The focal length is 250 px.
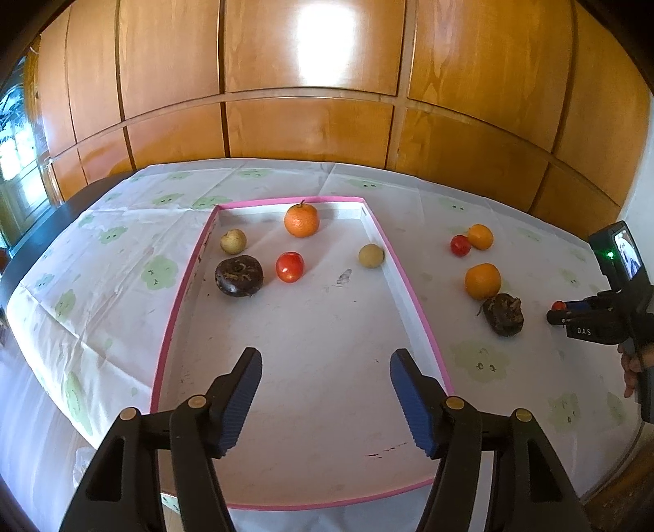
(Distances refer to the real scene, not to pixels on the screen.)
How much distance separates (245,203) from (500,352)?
1.065ft

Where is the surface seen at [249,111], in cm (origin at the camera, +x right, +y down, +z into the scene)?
(-16.5, -38.0, 43.2)

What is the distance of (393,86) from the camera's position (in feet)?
1.164

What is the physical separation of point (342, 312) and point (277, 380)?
7.9 centimetres

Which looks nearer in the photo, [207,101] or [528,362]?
[528,362]

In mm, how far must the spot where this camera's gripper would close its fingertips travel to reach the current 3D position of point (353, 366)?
56

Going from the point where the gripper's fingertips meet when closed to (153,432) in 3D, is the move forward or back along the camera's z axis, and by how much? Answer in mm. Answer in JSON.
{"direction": "back", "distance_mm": 73}

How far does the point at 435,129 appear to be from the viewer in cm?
39.9

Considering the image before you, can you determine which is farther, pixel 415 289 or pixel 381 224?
pixel 381 224

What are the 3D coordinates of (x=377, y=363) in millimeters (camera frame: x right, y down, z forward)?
(39, 58, 179)

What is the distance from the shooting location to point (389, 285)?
23.4 centimetres

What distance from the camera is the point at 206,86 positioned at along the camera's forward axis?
38.6cm

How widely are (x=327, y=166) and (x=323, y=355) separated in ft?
1.298

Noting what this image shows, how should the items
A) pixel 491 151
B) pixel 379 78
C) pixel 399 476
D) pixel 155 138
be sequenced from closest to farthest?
pixel 399 476
pixel 379 78
pixel 491 151
pixel 155 138

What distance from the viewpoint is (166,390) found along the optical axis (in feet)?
0.437

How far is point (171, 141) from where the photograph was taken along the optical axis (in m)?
0.495

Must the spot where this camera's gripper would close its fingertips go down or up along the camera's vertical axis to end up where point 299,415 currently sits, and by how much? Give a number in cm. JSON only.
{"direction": "down", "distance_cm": 5.1}

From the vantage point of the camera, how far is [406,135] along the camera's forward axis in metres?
0.425

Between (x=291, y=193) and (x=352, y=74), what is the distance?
281mm

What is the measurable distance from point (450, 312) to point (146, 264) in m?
0.343

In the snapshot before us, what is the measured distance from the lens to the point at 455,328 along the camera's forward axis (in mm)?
210

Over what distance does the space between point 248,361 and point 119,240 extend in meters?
0.352

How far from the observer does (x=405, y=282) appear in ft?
0.668

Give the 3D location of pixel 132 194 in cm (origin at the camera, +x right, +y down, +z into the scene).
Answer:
(-41.6, -19.7, 39.7)

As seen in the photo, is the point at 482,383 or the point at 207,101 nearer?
the point at 482,383

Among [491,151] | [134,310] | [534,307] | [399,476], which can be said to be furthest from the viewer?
[491,151]

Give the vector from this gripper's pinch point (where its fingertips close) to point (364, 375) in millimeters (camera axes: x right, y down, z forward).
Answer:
(29, 30, 41)
